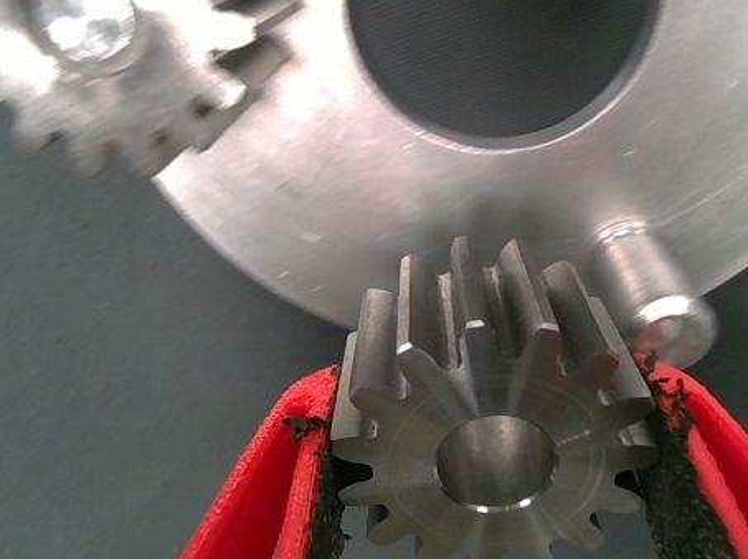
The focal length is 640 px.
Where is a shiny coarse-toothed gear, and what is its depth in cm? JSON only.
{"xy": [494, 394], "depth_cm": 7.6}
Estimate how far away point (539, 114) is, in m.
0.116
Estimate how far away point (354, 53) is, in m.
0.108
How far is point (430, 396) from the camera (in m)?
0.076
